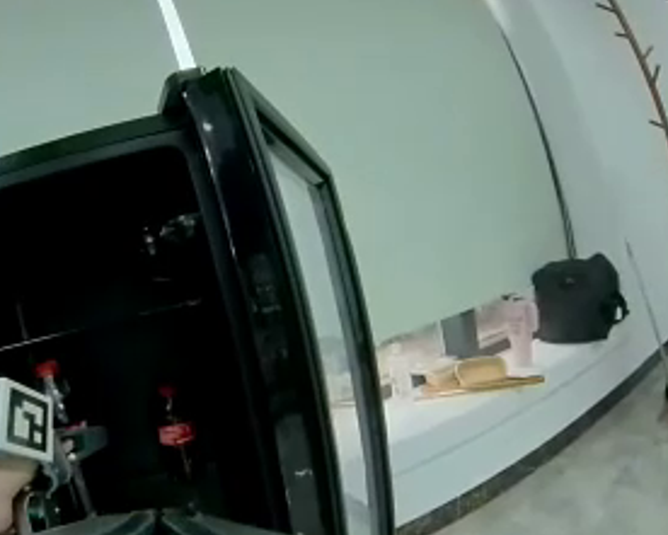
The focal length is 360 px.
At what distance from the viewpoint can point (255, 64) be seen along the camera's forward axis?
1161 millimetres

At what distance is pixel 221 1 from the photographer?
114.5 centimetres

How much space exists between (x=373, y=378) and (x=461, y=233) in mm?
1019

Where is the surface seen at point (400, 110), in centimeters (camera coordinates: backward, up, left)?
(-143.1, 57.6, -27.0)

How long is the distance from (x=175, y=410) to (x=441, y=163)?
1.34 m

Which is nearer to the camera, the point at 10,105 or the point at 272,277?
the point at 272,277

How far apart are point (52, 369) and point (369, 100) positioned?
134.2 cm

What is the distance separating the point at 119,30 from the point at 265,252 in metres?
1.18

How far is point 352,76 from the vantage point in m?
1.34

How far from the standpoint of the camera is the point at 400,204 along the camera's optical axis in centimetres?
135.8

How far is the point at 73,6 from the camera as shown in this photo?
88.9 centimetres

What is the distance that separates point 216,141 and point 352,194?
1.01 meters

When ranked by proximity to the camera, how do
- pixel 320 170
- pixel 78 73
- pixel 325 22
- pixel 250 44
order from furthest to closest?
pixel 325 22, pixel 250 44, pixel 78 73, pixel 320 170

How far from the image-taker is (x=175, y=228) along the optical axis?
322 millimetres

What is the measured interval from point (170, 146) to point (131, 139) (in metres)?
0.04

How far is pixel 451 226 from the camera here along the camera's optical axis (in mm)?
1473

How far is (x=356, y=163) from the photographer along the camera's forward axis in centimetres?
128.9

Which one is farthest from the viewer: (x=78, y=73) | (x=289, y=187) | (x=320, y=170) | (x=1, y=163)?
(x=78, y=73)

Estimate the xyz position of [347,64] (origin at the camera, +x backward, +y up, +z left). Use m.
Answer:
(-1.346, 0.731, -0.090)

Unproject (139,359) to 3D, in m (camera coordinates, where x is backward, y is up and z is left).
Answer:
(-0.523, -0.149, 0.308)

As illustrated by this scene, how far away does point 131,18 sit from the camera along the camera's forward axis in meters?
0.98

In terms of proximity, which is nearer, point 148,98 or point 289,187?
point 289,187

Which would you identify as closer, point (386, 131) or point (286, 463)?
point (286, 463)
